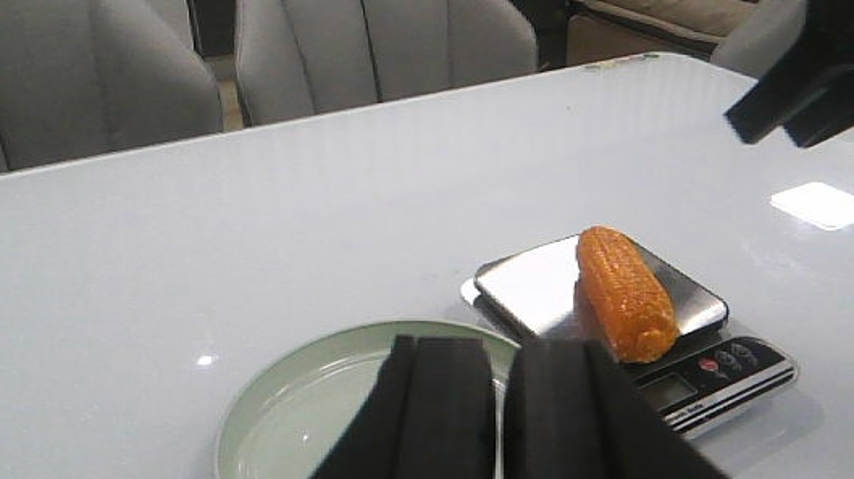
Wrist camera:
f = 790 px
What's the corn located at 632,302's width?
0.043 m.
